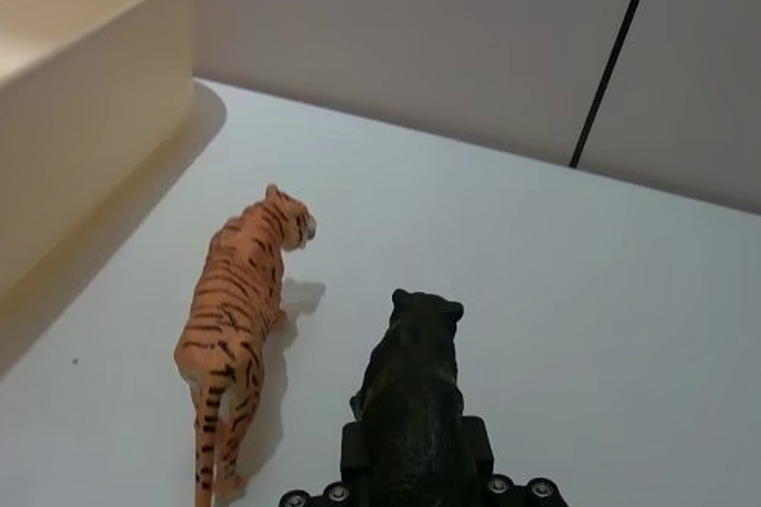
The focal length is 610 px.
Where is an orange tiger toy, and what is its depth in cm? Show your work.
Location: (235, 335)
Endpoints: (176, 360), (262, 384)
Span in the image = sqrt((262 - 176)^2 + (384 - 360)^2) = 89 px
Actual span ≈ 2.5 cm
Distance = focal length * actual span / span in the image = 610 * 2.5 / 89 = 17.1 cm
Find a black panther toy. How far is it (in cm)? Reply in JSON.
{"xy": [415, 366], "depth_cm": 16.3}
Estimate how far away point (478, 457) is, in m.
0.16
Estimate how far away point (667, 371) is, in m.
0.26
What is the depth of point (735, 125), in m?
0.33
